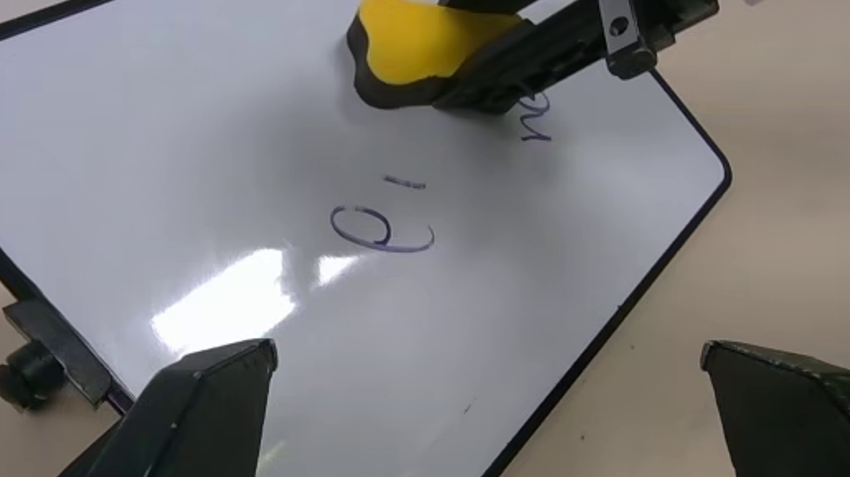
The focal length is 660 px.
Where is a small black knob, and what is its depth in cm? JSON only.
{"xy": [30, 377], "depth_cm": 15.4}
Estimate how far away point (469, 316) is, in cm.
22.4
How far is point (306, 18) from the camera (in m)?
0.23
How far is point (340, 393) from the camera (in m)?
0.19
